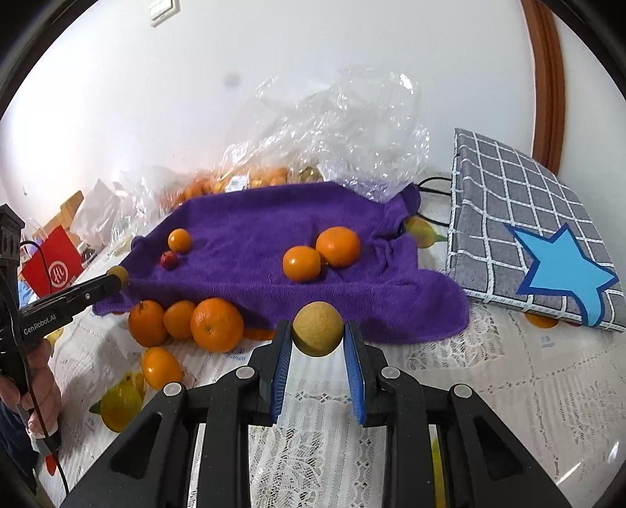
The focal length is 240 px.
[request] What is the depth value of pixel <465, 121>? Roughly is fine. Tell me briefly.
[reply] Measured from the camera, pixel <465, 121> is 35 cm away.
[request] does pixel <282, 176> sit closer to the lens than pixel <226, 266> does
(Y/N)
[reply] N.
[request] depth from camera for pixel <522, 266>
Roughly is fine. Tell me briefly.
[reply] Pixel <522, 266> has a depth from the camera of 16 cm.
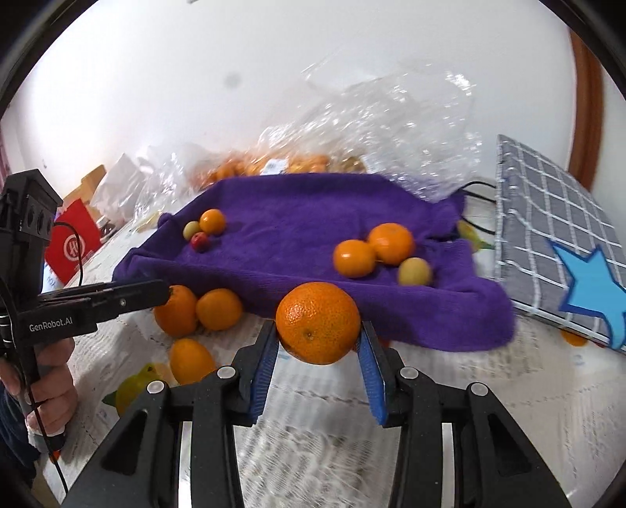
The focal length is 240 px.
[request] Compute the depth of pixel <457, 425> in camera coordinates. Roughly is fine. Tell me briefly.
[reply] The distance from the camera to pixel <457, 425> is 6 cm.
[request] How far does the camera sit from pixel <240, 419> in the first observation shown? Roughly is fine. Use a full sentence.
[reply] The picture puts pixel <240, 419> in the first observation shown at a depth of 6 cm.
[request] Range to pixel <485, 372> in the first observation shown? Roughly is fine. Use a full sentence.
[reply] Pixel <485, 372> in the first observation shown sits 12 cm from the camera.
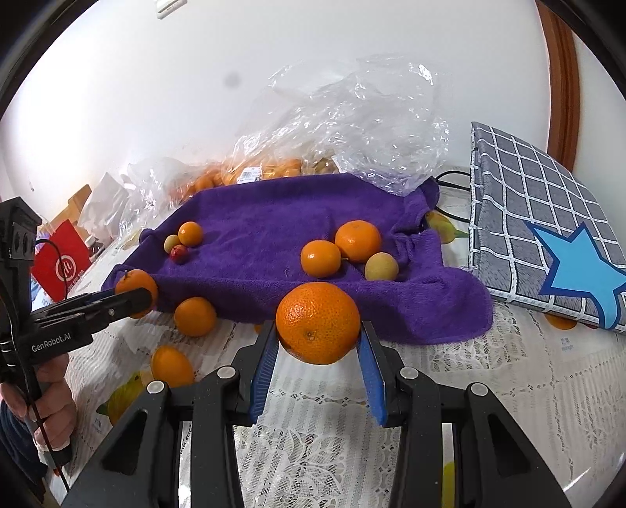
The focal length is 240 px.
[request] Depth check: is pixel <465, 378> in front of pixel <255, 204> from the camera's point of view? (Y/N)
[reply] Y.
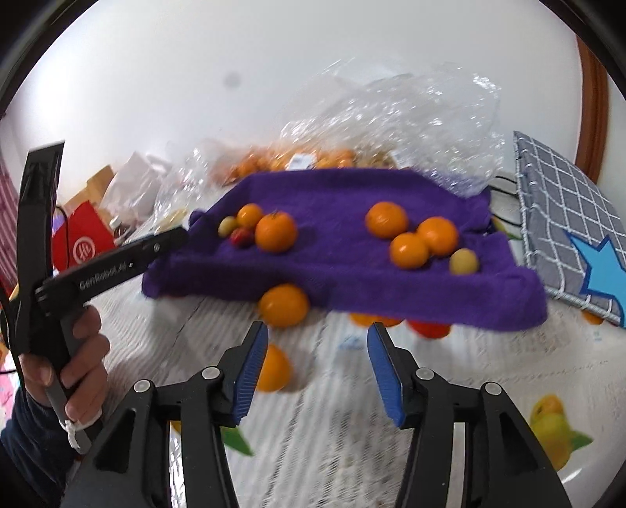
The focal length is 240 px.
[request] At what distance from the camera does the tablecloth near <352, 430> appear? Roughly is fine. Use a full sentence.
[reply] Measured from the camera, the tablecloth near <352, 430> is 12 cm away.
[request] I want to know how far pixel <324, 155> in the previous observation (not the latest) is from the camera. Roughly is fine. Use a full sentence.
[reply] By my estimate, pixel <324, 155> in the previous observation (not the latest) is 35 cm from the camera.
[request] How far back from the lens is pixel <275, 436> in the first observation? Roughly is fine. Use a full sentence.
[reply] Pixel <275, 436> in the first observation appears at a camera distance of 12 cm.
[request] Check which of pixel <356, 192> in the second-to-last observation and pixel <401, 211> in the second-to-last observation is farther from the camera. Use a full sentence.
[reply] For pixel <356, 192> in the second-to-last observation versus pixel <401, 211> in the second-to-last observation, the deeper object is pixel <356, 192> in the second-to-last observation.
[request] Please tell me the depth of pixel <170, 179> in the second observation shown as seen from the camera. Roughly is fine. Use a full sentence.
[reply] Pixel <170, 179> in the second observation shown has a depth from the camera of 38 cm.
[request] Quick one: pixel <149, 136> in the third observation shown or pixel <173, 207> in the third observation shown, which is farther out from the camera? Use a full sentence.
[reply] Measured from the camera, the farther of pixel <173, 207> in the third observation shown and pixel <149, 136> in the third observation shown is pixel <149, 136> in the third observation shown.
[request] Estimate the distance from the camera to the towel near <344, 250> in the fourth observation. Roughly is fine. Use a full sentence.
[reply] From where the picture was taken, the towel near <344, 250> in the fourth observation is about 24 cm away.
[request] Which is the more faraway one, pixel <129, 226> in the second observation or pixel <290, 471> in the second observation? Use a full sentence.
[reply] From the camera's viewpoint, the farther of pixel <129, 226> in the second observation and pixel <290, 471> in the second observation is pixel <129, 226> in the second observation.
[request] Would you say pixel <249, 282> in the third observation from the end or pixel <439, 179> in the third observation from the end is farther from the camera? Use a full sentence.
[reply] Between pixel <249, 282> in the third observation from the end and pixel <439, 179> in the third observation from the end, the object deeper in the scene is pixel <439, 179> in the third observation from the end.
